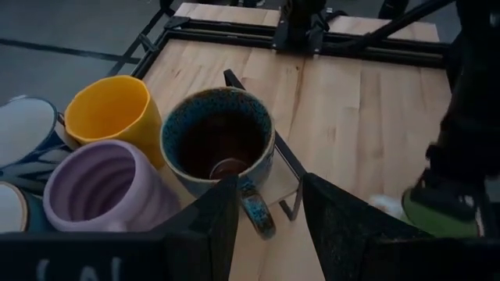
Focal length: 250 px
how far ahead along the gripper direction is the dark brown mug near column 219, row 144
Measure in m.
about 0.159 metres

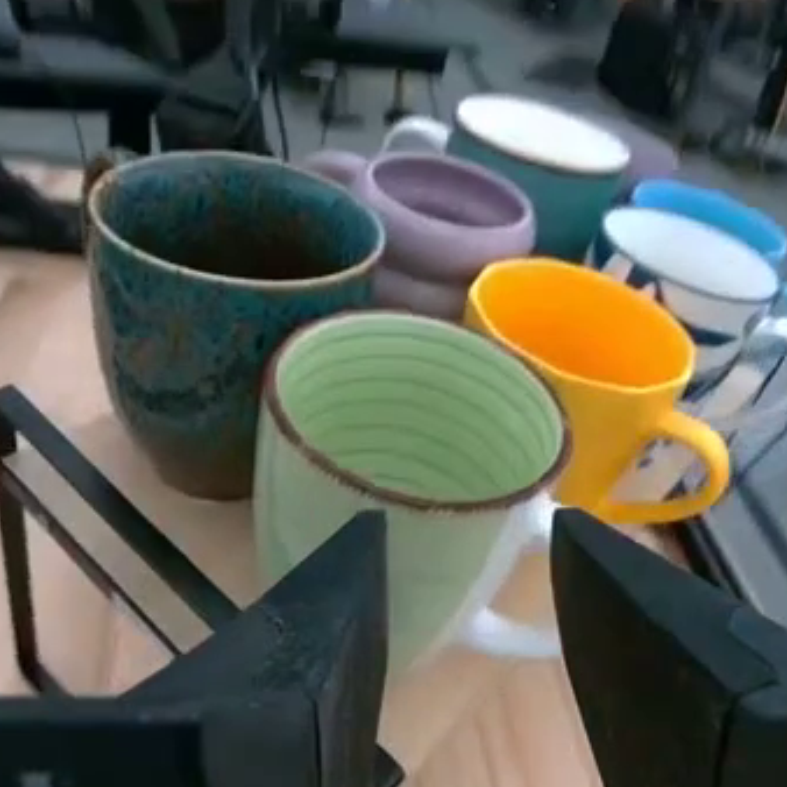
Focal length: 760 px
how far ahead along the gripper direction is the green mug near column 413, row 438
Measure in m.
about 0.128 metres

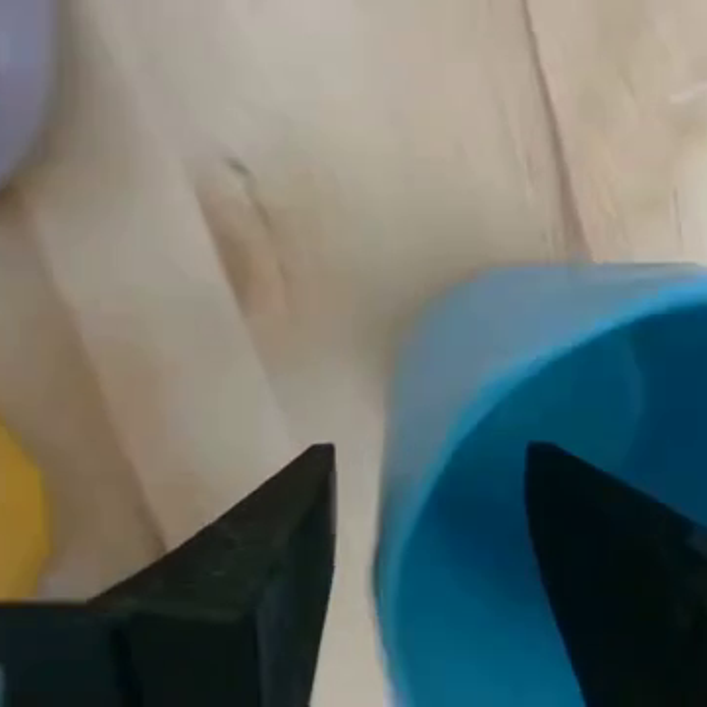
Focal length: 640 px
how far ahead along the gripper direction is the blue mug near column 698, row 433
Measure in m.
about 0.022 metres

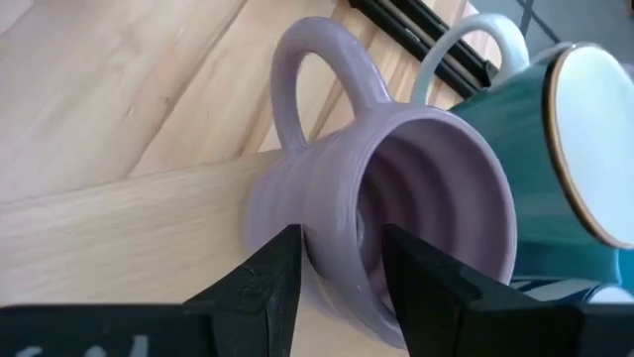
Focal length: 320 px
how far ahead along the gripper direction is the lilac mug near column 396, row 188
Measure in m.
about 0.043 metres

